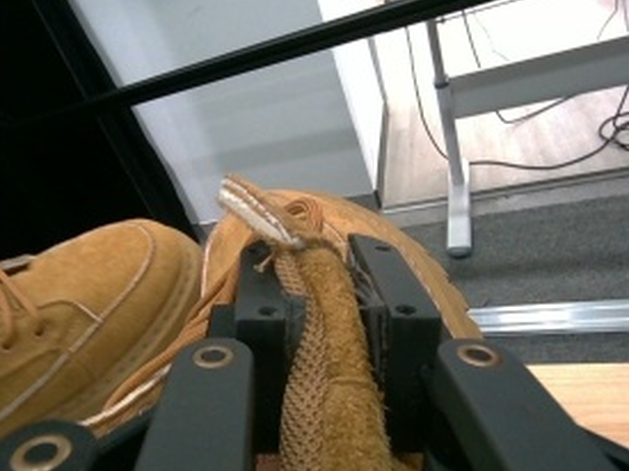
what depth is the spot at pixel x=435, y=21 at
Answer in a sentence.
That's 4.7 feet.
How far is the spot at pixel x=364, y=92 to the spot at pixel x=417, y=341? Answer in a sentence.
They're about 6.2 feet apart.
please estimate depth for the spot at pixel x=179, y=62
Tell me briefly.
5.1 feet from the camera.
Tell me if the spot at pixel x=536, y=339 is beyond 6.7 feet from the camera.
no
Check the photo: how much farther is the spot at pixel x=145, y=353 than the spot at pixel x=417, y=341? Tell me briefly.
By about 0.6 feet.
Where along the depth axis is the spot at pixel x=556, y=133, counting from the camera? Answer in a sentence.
I'd say 6.1 feet.
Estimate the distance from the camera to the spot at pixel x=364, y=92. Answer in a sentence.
The camera is 6.1 feet from the spot at pixel x=364, y=92.
